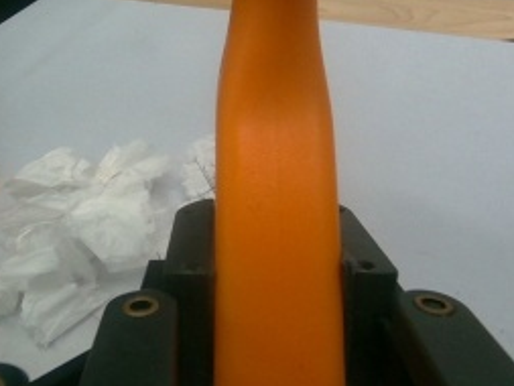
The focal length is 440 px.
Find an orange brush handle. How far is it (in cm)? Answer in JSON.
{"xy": [279, 336], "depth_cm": 7.6}
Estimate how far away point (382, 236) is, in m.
0.222
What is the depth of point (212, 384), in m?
0.080
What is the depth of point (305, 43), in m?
0.092
